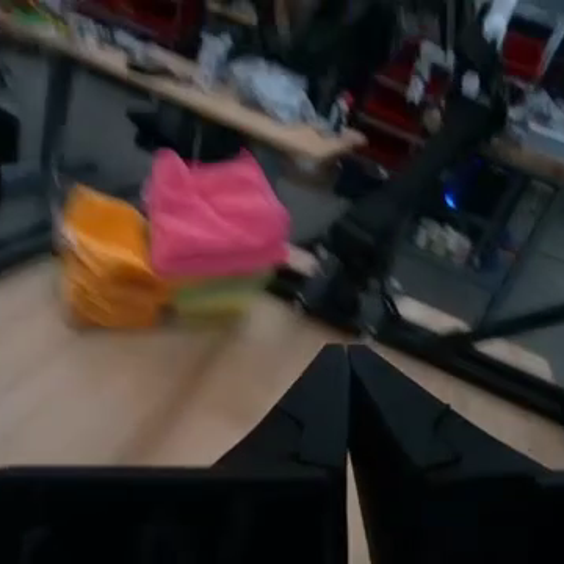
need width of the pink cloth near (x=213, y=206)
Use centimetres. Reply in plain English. 16.7 cm or so.
